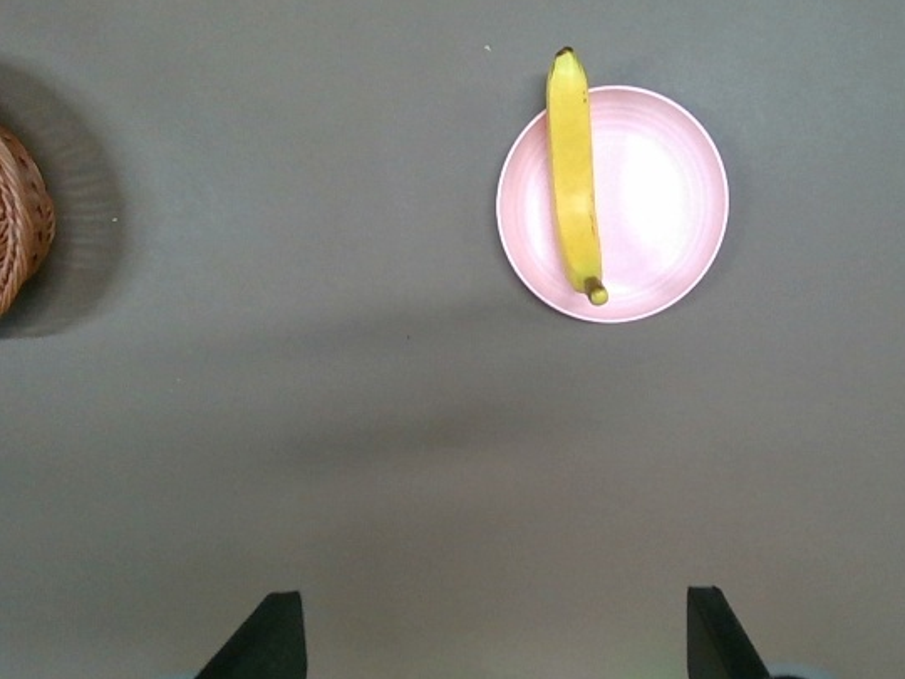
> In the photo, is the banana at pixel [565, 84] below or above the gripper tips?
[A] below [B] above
[B]
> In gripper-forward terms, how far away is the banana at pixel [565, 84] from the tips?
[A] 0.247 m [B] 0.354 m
[B]
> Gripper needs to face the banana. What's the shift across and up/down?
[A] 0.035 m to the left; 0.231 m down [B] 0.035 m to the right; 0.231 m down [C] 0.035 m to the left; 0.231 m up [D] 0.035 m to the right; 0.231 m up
[D]
